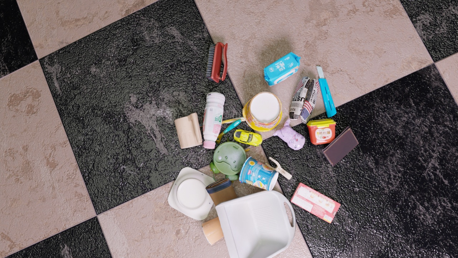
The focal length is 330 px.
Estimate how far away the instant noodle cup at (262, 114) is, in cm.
113.5
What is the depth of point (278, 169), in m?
1.12
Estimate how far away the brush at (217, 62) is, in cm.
120.1
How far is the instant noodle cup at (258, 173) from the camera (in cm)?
111.5
